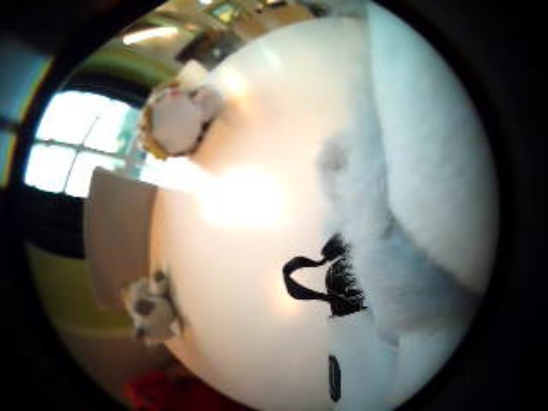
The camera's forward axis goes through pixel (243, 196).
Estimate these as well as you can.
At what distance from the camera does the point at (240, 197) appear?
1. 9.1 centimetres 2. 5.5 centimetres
1. 9.1 centimetres

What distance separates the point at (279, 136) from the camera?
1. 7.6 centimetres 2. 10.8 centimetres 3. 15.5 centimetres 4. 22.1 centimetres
1. 7.6 centimetres

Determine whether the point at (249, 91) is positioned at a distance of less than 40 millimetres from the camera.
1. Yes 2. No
2. No

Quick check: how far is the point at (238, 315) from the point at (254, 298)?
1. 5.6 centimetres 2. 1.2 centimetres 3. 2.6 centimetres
3. 2.6 centimetres

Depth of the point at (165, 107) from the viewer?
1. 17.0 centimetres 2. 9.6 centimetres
2. 9.6 centimetres

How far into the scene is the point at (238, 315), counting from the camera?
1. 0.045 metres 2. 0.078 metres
2. 0.078 metres

